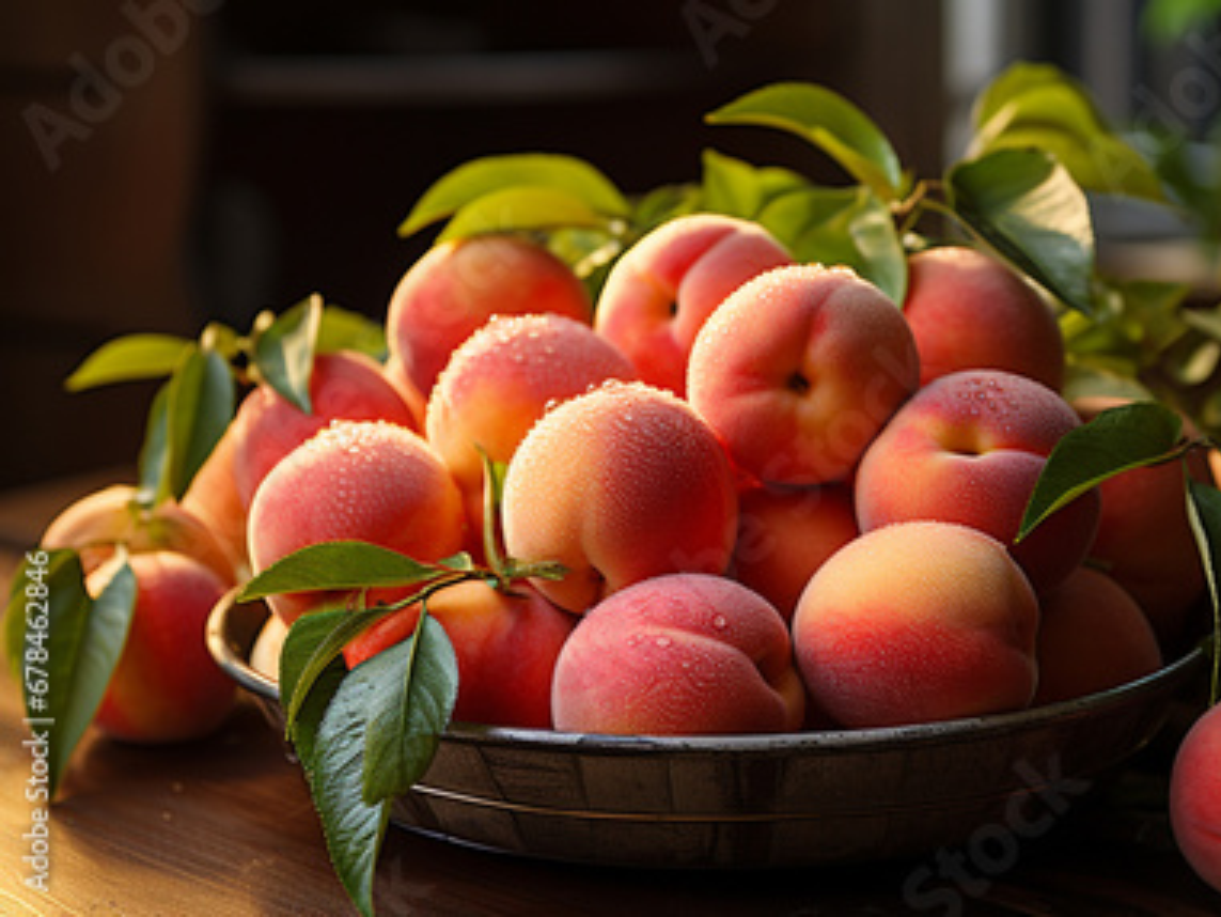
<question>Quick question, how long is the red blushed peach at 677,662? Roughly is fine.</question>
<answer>7 centimetres.</answer>
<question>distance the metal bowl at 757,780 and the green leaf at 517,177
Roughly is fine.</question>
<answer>32 centimetres.</answer>
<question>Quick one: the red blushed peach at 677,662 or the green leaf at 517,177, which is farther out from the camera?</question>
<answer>The green leaf.</answer>
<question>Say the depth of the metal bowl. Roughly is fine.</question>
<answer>67 centimetres.</answer>
